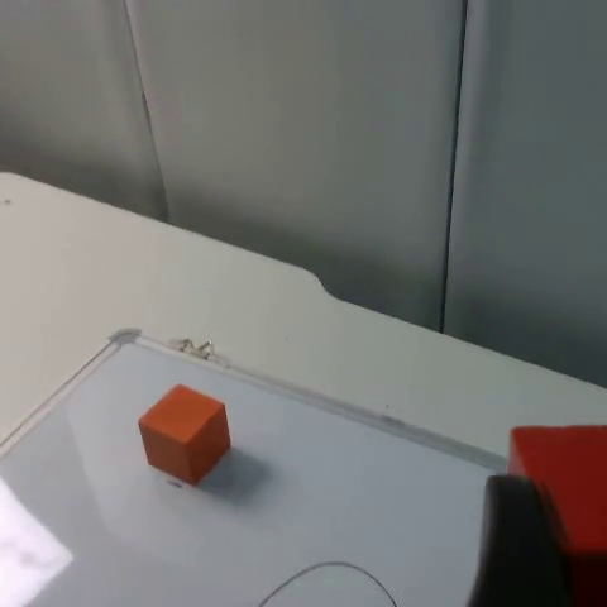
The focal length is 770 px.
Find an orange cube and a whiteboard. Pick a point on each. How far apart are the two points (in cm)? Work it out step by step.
Orange cube: pixel (183, 430), depth ~ 60.1 cm
Whiteboard: pixel (335, 498), depth ~ 62.1 cm
Difference across the image ~ 13.0 cm
Depth difference = 62.1 - 60.1 = 2.0 cm
Straight-line distance = sqrt(difference across the image**2 + depth difference**2) = sqrt(13.0**2 + 2.0**2) = 13.2 cm
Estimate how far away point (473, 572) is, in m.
0.57
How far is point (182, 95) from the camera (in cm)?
85.2
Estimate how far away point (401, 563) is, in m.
0.58
